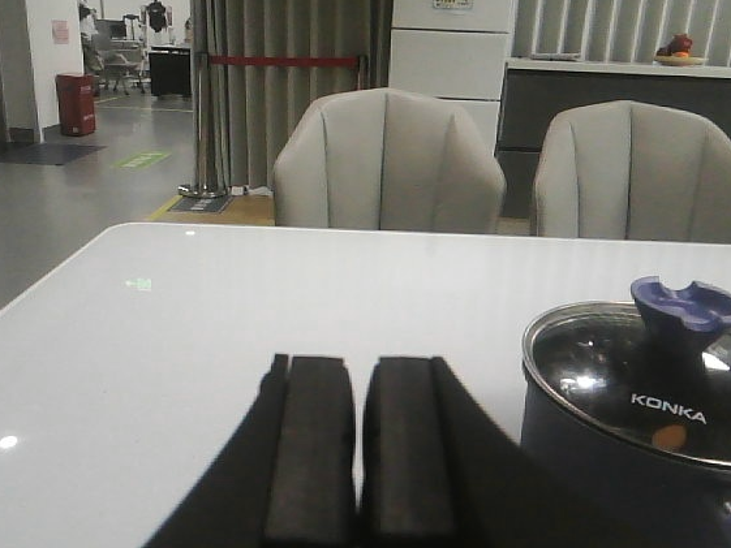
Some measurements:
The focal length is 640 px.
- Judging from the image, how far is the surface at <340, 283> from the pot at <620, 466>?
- approx. 0.455 meters
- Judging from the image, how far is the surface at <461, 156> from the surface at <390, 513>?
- approx. 1.313 meters
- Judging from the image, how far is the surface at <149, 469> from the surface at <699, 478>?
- approx. 0.320 meters
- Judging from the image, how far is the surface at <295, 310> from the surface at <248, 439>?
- approx. 0.578 meters
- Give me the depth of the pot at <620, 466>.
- approx. 0.324 meters
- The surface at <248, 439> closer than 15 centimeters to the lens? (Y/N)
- Y
